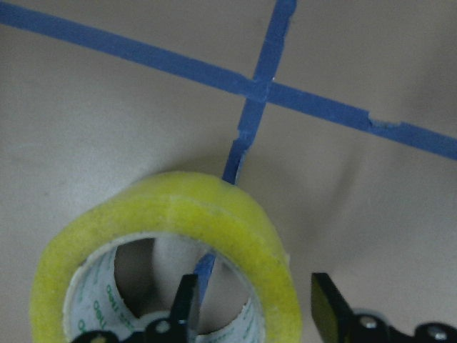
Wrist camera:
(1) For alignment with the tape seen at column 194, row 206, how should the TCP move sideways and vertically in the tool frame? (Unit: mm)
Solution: left by 25 millimetres, up by 49 millimetres
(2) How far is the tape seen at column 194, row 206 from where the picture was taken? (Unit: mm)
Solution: 124 millimetres
